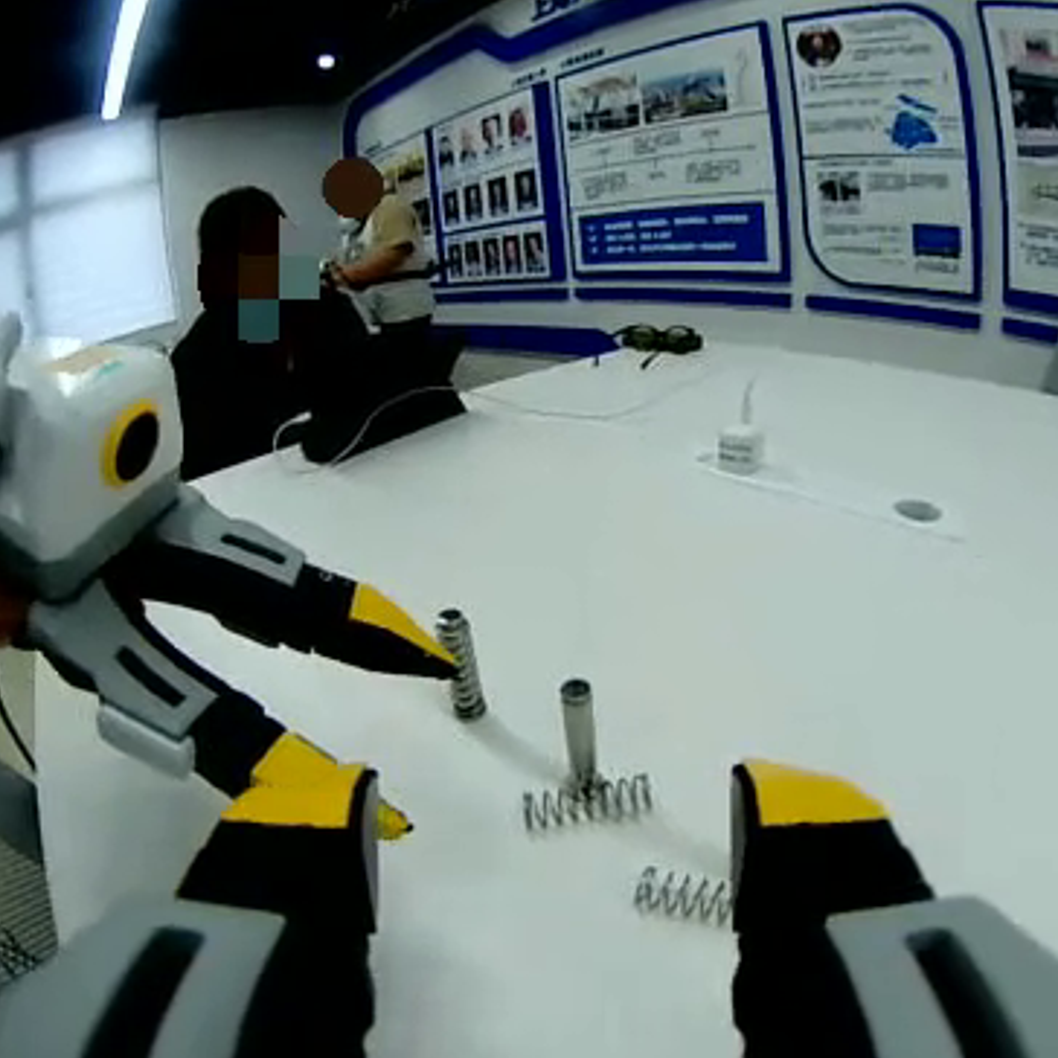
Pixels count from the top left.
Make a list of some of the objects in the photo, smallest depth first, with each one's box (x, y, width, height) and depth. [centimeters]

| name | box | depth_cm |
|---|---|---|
| metal spring | [634, 866, 98, 61] | 18.1 |
| metal cylinder | [561, 677, 38, 114] | 21.0 |
| metal spring | [520, 773, 134, 58] | 22.6 |
| metal cylinder | [436, 607, 52, 114] | 26.5 |
| black glasses | [613, 323, 90, 46] | 111.6 |

